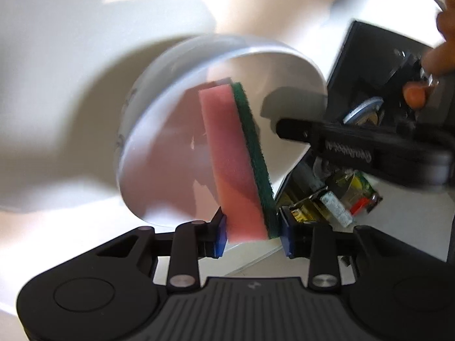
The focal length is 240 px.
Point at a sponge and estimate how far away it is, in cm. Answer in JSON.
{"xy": [241, 178], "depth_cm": 13.4}
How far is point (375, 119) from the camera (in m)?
0.431
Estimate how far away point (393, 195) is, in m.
0.785
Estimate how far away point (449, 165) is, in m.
0.108
